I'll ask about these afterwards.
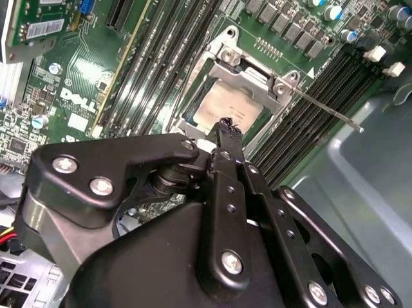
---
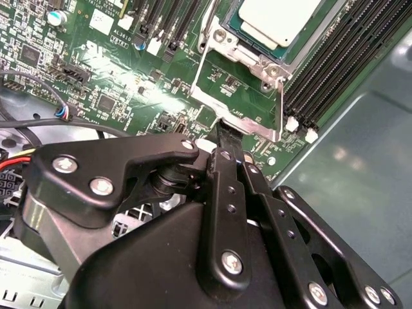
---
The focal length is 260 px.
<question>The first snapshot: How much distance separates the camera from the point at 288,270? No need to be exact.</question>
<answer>7cm.</answer>
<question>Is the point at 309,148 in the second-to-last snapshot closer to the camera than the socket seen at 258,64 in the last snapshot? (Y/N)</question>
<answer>N.</answer>
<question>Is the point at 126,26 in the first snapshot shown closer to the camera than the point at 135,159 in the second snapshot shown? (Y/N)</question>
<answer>N.</answer>
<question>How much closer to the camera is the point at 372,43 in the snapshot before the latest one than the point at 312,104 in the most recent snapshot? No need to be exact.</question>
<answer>4cm.</answer>
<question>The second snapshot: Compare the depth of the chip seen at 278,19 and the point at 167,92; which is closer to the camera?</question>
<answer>The chip seen at 278,19.</answer>
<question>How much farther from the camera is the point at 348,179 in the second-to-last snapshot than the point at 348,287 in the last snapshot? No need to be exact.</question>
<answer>10cm.</answer>
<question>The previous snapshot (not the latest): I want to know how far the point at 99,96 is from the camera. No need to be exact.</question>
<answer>19cm.</answer>
